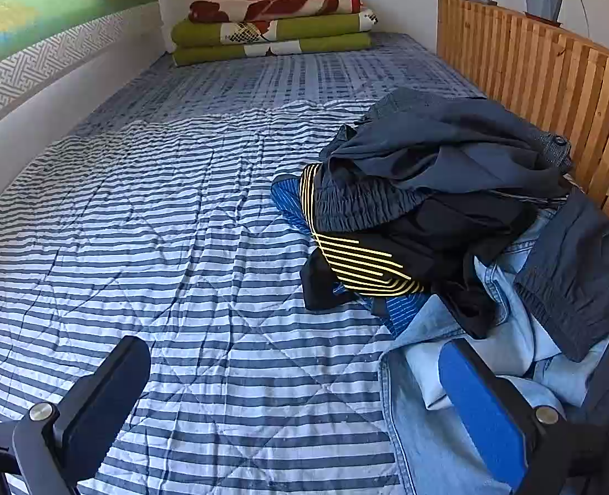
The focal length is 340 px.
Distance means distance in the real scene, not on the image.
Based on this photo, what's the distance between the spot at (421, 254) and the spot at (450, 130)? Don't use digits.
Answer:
Twelve centimetres.
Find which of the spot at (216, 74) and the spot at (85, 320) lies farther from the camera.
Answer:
The spot at (216, 74).
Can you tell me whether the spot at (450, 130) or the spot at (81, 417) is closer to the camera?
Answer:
The spot at (81, 417).
